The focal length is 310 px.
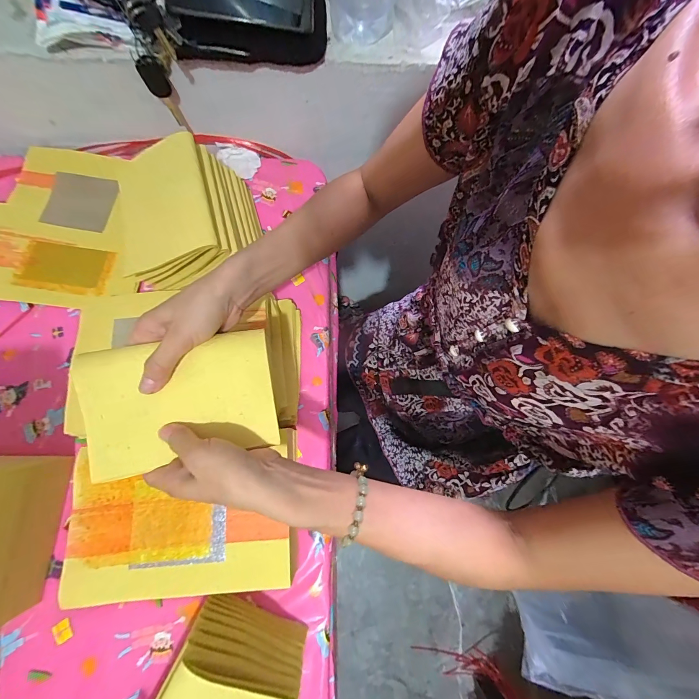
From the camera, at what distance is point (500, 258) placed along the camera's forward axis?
0.24m

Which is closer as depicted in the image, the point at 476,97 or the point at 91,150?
the point at 476,97

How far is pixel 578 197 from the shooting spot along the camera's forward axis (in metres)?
0.17

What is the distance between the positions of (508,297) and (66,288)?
0.58 metres

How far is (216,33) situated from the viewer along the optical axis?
0.36 metres

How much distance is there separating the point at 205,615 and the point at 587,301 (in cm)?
43.9

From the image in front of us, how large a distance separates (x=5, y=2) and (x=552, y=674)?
1382 millimetres

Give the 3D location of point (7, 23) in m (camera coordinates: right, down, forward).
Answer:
(-0.441, -0.420, 0.397)

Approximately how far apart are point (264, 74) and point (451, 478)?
64.8 cm

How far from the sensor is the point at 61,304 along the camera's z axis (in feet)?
1.47

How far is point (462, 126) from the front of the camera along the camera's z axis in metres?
0.25

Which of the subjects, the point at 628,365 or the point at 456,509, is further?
the point at 456,509

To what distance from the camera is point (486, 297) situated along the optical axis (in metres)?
0.27

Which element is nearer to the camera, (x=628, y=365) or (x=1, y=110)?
(x=628, y=365)

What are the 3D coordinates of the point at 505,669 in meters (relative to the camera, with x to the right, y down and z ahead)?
(0.491, 1.007, 0.969)

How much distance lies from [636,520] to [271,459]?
0.832 feet

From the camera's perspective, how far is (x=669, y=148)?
13.4 centimetres

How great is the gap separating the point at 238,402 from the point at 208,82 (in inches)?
17.19

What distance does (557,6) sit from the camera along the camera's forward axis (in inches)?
6.66

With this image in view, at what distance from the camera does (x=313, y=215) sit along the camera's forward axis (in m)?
0.34

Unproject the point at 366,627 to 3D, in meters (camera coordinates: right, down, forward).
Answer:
(0.053, 0.887, 0.983)

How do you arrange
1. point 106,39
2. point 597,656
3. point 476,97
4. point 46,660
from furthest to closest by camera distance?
point 597,656
point 106,39
point 46,660
point 476,97

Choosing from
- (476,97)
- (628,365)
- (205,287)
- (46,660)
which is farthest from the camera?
(46,660)
